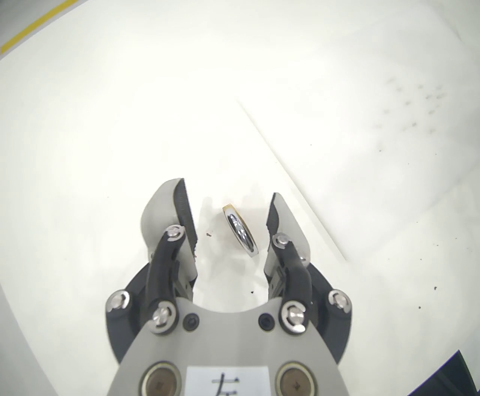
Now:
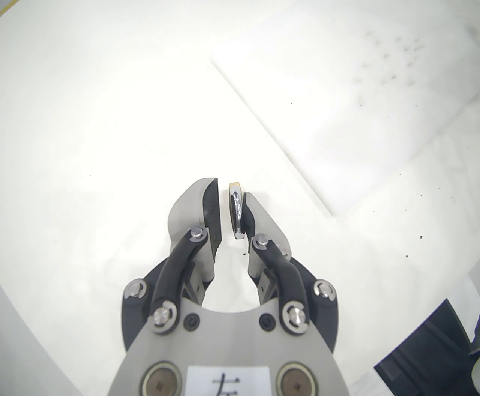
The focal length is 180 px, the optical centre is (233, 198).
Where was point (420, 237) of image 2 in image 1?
[435, 288]
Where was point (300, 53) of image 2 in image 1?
[322, 97]
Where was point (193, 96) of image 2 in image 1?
[215, 131]
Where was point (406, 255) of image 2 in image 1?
[419, 307]
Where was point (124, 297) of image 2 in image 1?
on the gripper
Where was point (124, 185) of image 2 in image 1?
[141, 210]
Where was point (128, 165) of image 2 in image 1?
[147, 190]
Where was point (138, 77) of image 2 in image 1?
[166, 108]
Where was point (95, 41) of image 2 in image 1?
[129, 71]
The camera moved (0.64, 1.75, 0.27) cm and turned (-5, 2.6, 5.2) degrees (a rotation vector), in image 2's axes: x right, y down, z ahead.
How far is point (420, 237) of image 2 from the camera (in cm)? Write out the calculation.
Match in image 1: (435, 288)
Lens distortion: too large to triangulate
Depth by eye ≈ 18.5 cm
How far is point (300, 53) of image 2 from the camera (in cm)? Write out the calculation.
Match in image 1: (322, 97)
Lens distortion: too large to triangulate
Depth by eye ≈ 17.5 cm
